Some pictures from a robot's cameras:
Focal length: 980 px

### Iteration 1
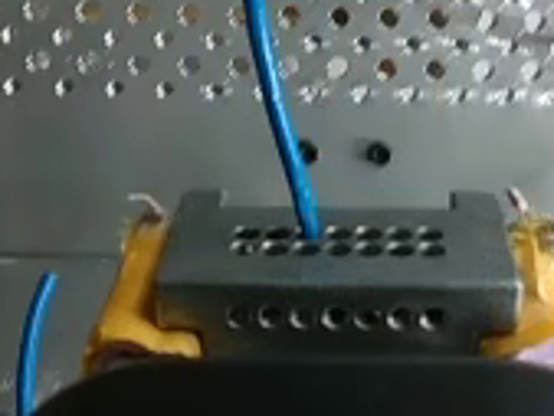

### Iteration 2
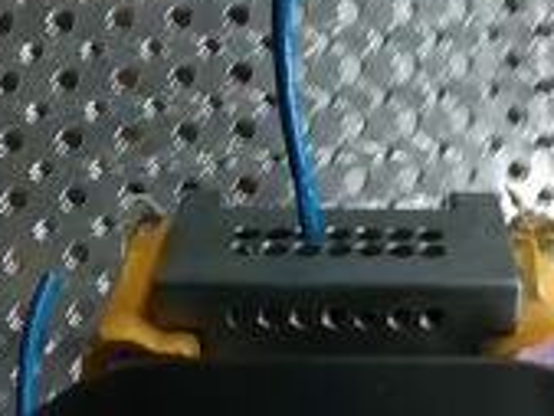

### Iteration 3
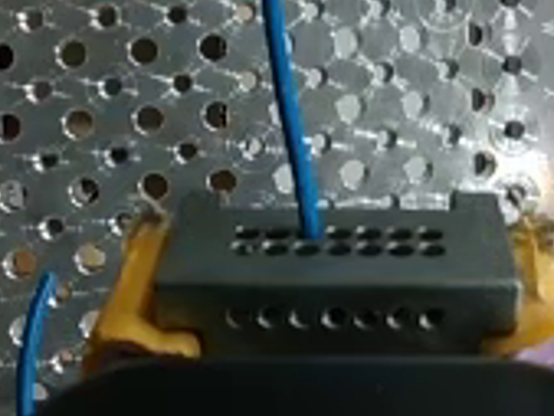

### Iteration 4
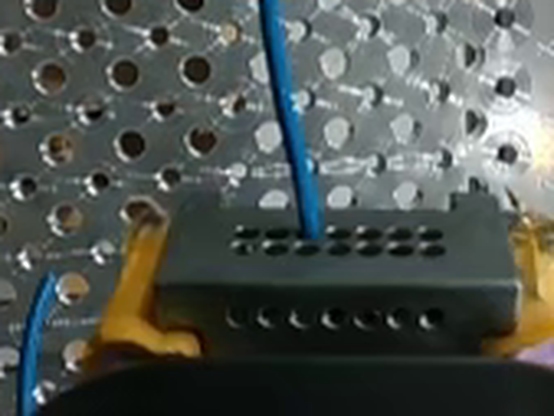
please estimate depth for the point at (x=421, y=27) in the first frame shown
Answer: 417 millimeters
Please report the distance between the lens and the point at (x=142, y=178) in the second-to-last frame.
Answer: 310 millimeters
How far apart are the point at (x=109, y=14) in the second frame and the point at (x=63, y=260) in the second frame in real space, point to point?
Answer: 91 millimeters
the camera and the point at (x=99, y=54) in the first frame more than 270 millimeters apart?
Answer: yes
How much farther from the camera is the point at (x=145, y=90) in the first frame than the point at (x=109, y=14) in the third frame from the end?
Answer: 63 millimeters
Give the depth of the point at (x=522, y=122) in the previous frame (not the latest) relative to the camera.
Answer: 316 millimeters
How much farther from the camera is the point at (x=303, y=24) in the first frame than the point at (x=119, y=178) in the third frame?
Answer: 108 millimeters
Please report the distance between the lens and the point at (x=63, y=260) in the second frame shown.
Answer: 370 millimeters
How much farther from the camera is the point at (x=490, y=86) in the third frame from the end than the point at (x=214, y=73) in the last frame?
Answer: 73 millimeters
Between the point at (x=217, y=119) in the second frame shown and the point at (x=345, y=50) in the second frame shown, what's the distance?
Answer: 54 millimeters
